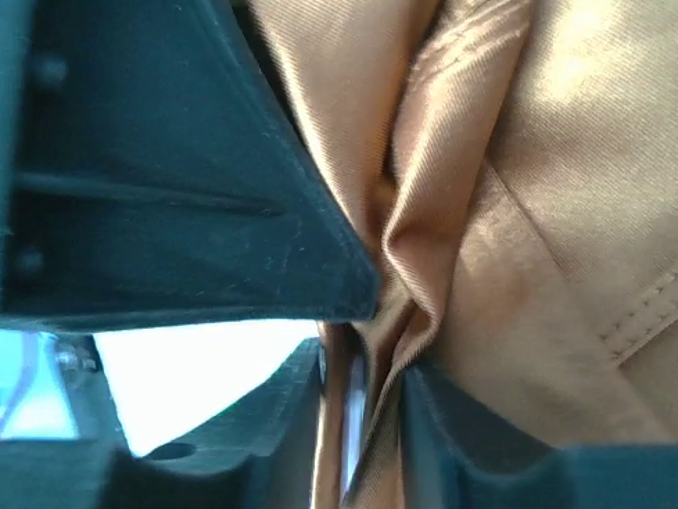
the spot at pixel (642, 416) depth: 10.6 cm.
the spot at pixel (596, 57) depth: 10.6 cm.
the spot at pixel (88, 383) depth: 38.0 cm.
